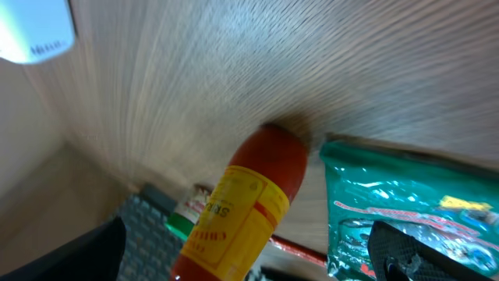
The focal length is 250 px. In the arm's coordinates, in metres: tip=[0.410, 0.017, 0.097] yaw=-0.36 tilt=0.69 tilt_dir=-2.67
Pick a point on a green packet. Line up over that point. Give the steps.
Green packet: at (425, 192)
Spot straight below the gripper: (334, 75)
Error right in the picture ≈ 0.080 m
Error up in the picture ≈ -0.054 m
Picture right, in the arm's axes = (cos(yaw), sin(yaw)) = (cos(-0.36), sin(-0.36)) = (0.936, -0.352)
Picture up, in the arm's axes = (-sin(yaw), cos(yaw)) = (0.352, 0.936)
Move = error right · picture right + error up · picture up = 0.080 · (0.936, -0.352) + (-0.054) · (0.352, 0.936) = (0.056, -0.079) m
Target = tip + move = (0.410, 0.017) + (0.056, -0.079) = (0.466, -0.062) m
Length of the move = √(0.056² + (-0.079)²) = 0.097 m
Lined up already (within 0.02 m)? 0.097 ≥ 0.02, so no
